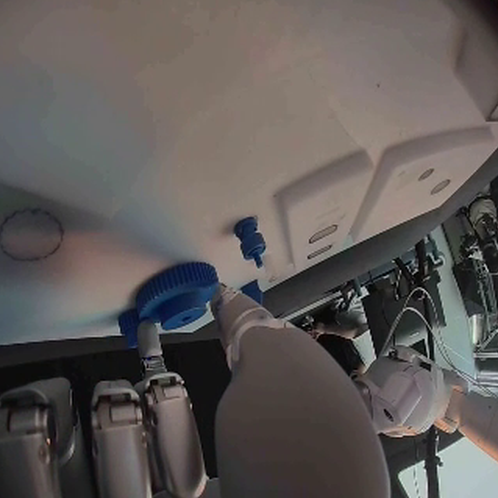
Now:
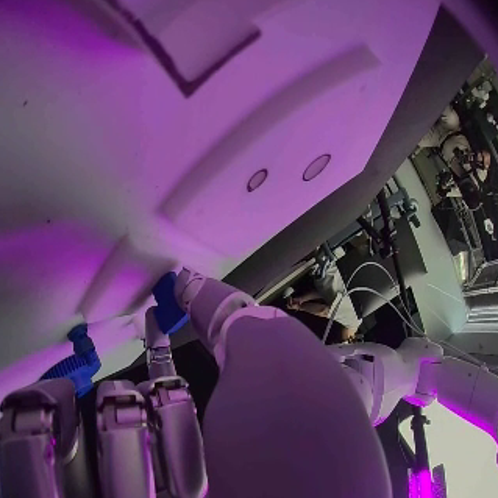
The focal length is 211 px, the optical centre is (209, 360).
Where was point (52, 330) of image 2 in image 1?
[249, 195]
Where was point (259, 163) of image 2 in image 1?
[432, 164]
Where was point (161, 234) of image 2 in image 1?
[370, 174]
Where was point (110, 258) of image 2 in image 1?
[345, 161]
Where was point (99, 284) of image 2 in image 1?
[323, 178]
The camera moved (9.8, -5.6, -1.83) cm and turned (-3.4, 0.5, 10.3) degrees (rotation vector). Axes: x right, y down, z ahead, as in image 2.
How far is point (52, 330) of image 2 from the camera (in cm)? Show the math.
Match in image 1: (249, 195)
Lens distortion: too large to triangulate
Depth ≈ 10.2 cm
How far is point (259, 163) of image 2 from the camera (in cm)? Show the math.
Match in image 1: (432, 164)
Lens distortion: too large to triangulate
Depth ≈ 7.8 cm
